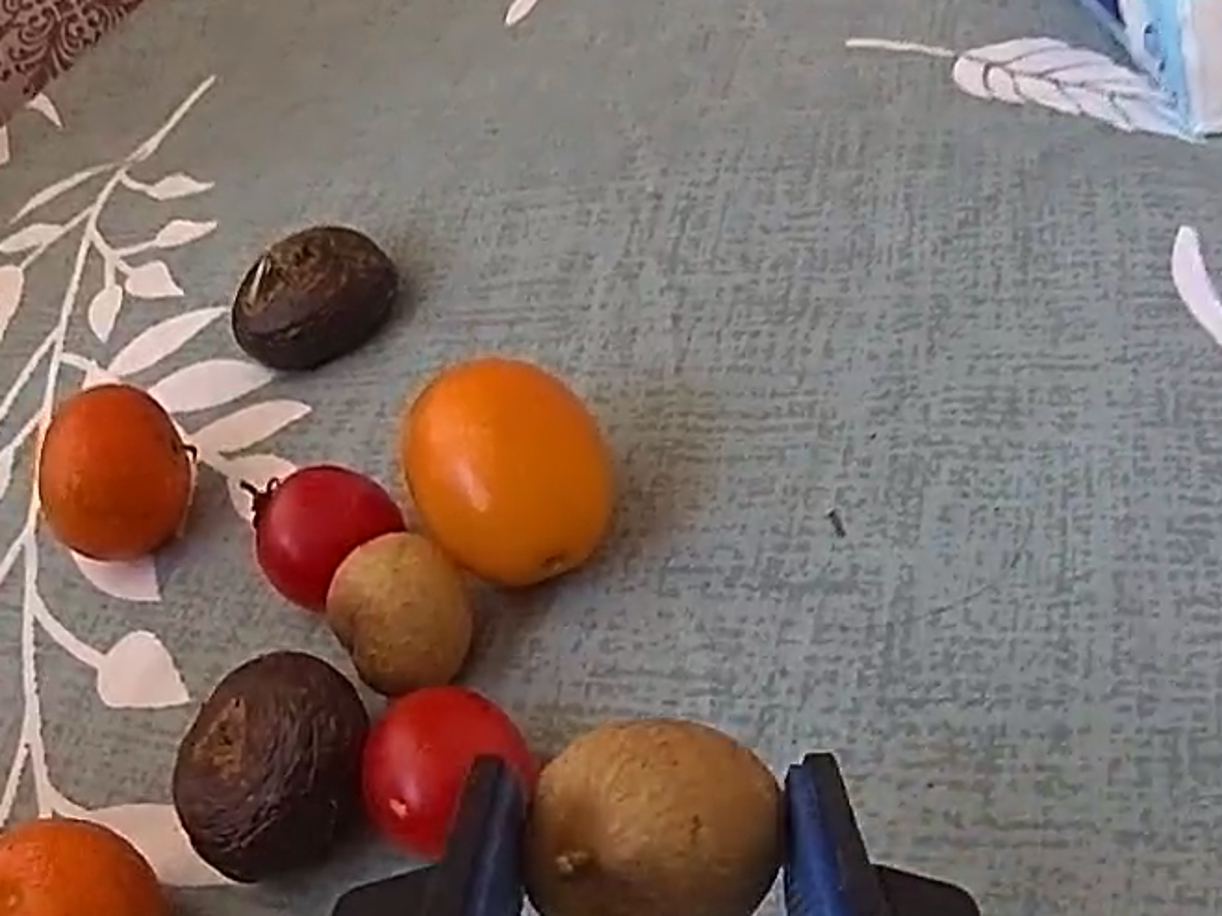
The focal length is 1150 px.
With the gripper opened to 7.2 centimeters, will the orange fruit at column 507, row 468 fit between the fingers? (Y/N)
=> Y
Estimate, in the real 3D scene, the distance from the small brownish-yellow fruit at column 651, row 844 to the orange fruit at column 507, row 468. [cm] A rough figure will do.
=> 9 centimeters
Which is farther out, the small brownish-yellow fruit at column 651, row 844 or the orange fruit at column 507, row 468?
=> the orange fruit
